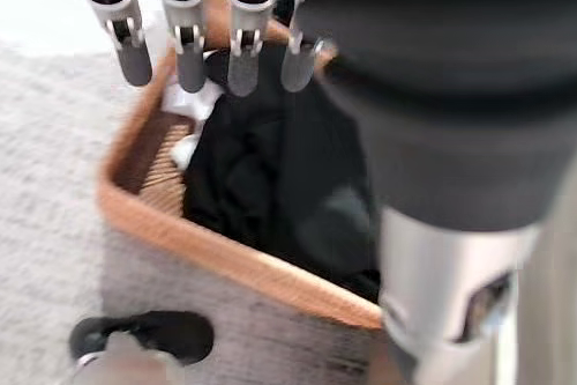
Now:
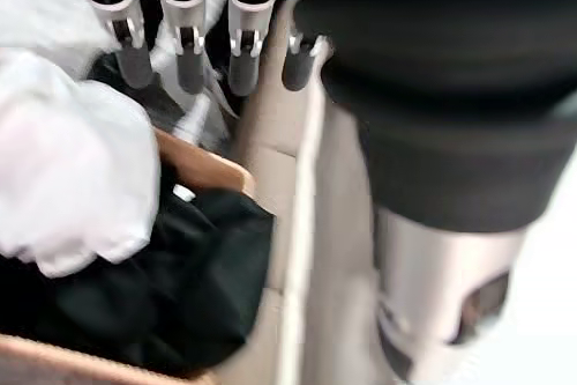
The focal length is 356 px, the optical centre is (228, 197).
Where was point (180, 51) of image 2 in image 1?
on the gripper
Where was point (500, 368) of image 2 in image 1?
out of view
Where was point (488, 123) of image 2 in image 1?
on the gripper
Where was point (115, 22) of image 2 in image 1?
on the gripper
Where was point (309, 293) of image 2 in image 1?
hidden
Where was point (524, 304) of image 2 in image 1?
out of view
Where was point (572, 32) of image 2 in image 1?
on the gripper
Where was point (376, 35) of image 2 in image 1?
on the gripper
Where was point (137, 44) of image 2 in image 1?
on the gripper
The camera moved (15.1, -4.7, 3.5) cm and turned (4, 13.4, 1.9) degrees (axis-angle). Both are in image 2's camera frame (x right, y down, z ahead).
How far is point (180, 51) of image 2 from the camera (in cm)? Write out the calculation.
Same point in image 1: it moves with the camera, so can't triangulate
Estimated depth ≈ 16.3 cm
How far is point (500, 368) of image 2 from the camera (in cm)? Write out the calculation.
Same point in image 1: out of view, so can't triangulate
Estimated depth ≈ 31.9 cm
